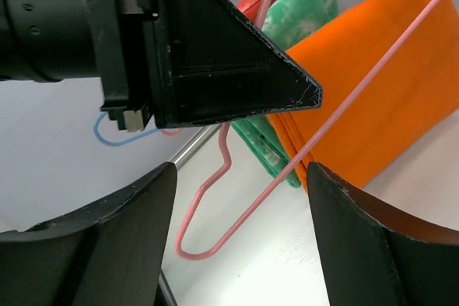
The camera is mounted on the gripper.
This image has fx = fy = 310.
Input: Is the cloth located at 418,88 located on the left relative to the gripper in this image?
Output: no
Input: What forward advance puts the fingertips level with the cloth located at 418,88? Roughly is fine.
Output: About 8 in along the axis.
